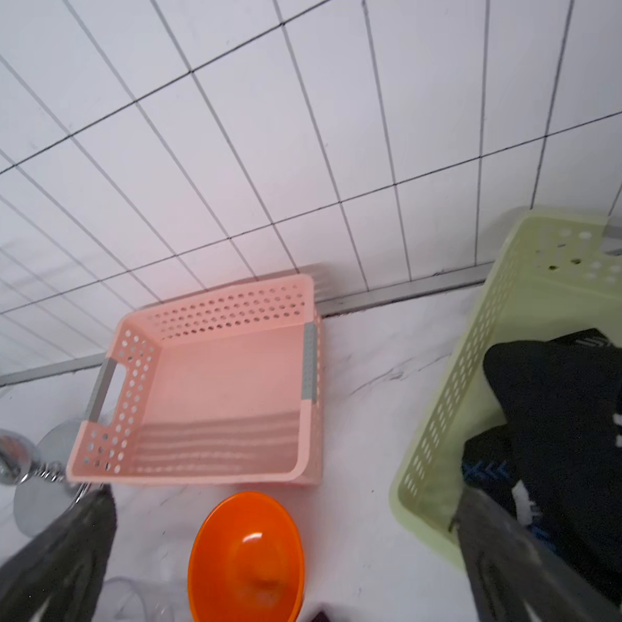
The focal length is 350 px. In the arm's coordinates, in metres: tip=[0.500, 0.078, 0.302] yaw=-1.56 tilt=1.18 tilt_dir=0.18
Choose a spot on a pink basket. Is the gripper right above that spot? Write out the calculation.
Pink basket: at (228, 309)
Going straight down, the gripper lands at: (410, 580)
Gap right in the picture ≈ -0.174 m
Gap up in the picture ≈ 0.276 m
Picture right, in the arm's axes = (cos(yaw), sin(yaw)) = (cos(-1.56), sin(-1.56)) = (0.011, -1.000)
Picture up, in the arm's axes = (-sin(yaw), cos(yaw)) = (1.000, 0.011)
Move = gap right × picture right + gap up × picture up = -0.174 × (0.011, -1.000) + 0.276 × (1.000, 0.011) = (0.274, 0.177) m
Goal = tip + move = (0.500, 0.078) + (0.274, 0.177) = (0.774, 0.255) m
Distance to move = √(0.274² + 0.177²) = 0.326 m
Lined up (within 0.02 m)? 0.326 ≥ 0.02, so no
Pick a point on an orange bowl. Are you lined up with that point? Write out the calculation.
Orange bowl: at (246, 555)
Going straight down, the gripper lands at: (410, 580)
Gap right in the picture ≈ -0.149 m
Gap up in the picture ≈ 0.019 m
Picture right, in the arm's axes = (cos(yaw), sin(yaw)) = (cos(-1.56), sin(-1.56)) = (0.011, -1.000)
Picture up, in the arm's axes = (-sin(yaw), cos(yaw)) = (1.000, 0.011)
Move = gap right × picture right + gap up × picture up = -0.149 × (0.011, -1.000) + 0.019 × (1.000, 0.011) = (0.017, 0.149) m
Goal = tip + move = (0.500, 0.078) + (0.017, 0.149) = (0.517, 0.227) m
Distance to move = √(0.017² + 0.149²) = 0.150 m
Lined up (within 0.02 m)? 0.150 ≥ 0.02, so no
